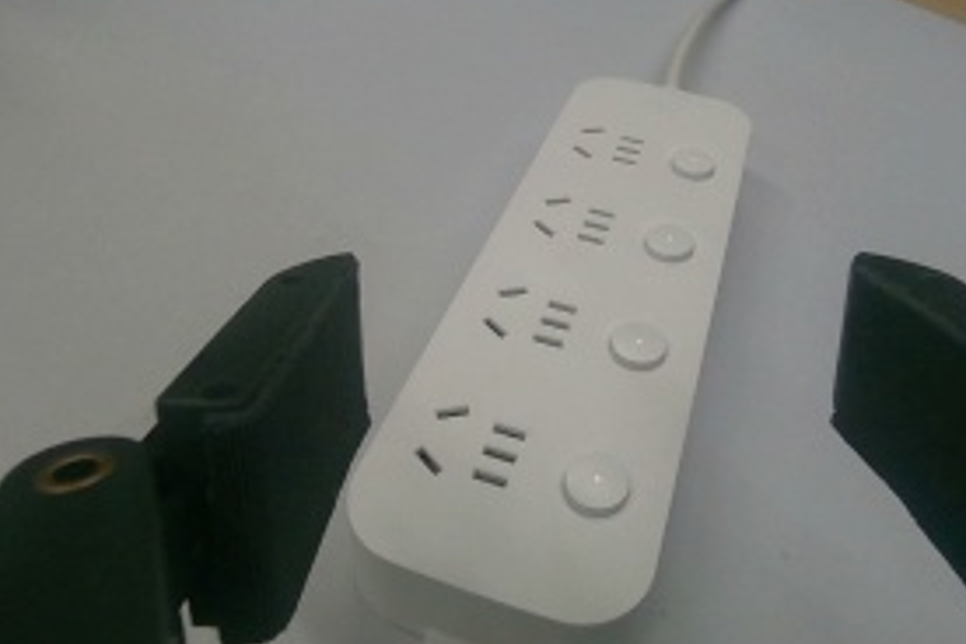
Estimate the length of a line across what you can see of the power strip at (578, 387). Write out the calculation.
Physical size ~ 6.4 cm
Edge pixels: (426, 354), (686, 411)
Size in the image = sqrt((686 - 426)**2 + (411 - 354)**2) = 266 px
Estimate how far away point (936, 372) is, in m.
0.082
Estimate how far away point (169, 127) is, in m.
0.305
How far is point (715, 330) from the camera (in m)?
0.243
